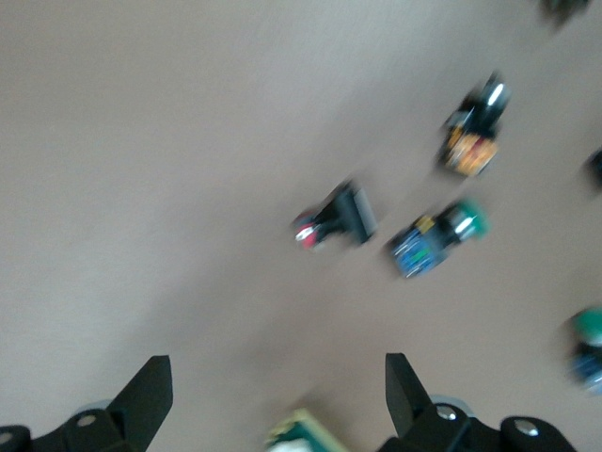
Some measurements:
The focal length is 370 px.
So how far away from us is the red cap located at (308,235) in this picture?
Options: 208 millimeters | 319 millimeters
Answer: 319 millimeters
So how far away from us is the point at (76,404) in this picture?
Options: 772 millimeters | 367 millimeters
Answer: 367 millimeters
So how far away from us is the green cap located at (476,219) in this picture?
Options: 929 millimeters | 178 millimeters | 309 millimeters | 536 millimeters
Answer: 309 millimeters
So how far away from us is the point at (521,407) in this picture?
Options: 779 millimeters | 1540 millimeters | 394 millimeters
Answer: 394 millimeters
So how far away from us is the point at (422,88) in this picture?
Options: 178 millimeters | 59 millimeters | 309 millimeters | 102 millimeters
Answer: 309 millimeters
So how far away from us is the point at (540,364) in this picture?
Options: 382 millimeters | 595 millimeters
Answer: 382 millimeters
